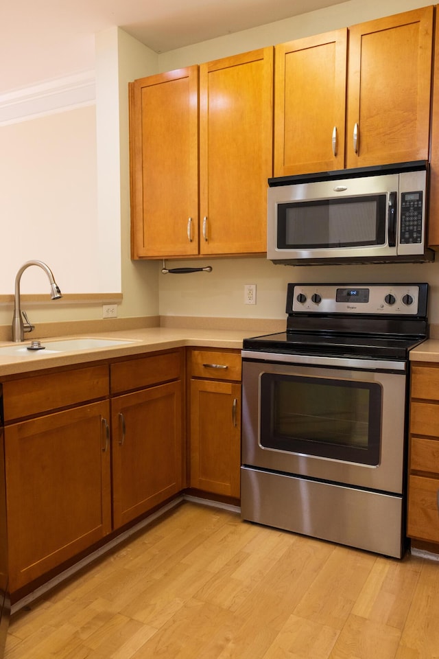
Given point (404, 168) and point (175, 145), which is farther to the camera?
point (175, 145)

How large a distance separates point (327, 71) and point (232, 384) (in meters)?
1.50

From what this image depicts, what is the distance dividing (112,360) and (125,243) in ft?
3.63

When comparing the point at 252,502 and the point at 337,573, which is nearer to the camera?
the point at 337,573

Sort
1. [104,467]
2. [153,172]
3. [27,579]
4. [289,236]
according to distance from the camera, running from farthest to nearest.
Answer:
1. [153,172]
2. [289,236]
3. [104,467]
4. [27,579]

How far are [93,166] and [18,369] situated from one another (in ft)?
7.83

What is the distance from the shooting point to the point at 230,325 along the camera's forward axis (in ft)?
9.48

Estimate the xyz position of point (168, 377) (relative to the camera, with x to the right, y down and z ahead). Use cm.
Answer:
(-24, 23, 230)

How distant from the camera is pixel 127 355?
2.04 m

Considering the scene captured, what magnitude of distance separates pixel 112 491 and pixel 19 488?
0.48 metres

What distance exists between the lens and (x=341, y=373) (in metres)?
2.02

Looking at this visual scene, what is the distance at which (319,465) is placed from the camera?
2.09 metres

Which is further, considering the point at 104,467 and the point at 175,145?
the point at 175,145

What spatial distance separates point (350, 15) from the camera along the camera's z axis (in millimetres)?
2467

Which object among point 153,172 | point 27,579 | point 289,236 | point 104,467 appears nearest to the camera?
point 27,579

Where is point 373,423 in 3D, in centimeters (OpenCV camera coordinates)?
(61, 38, 196)

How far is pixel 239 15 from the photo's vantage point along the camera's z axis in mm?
2590

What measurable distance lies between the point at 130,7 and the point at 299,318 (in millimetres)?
1817

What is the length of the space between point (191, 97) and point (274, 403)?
167 centimetres

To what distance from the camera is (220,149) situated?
2.57 meters

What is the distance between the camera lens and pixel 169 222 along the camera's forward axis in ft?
9.04

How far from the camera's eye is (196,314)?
9.96 ft

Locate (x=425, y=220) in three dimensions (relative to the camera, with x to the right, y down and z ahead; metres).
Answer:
(0.85, -0.45, 2.03)
